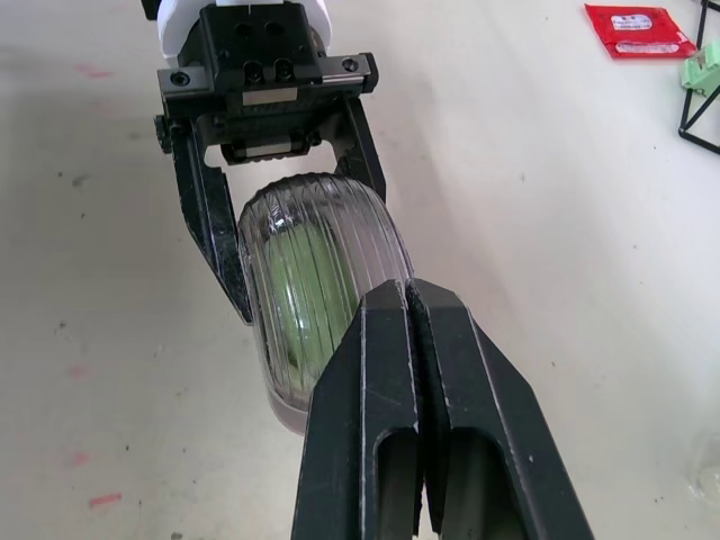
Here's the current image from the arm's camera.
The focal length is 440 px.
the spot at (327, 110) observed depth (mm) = 167
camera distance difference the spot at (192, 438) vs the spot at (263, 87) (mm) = 37
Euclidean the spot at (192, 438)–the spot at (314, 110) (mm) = 139
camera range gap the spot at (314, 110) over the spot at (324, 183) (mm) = 39
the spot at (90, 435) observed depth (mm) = 172
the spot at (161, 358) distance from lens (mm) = 188
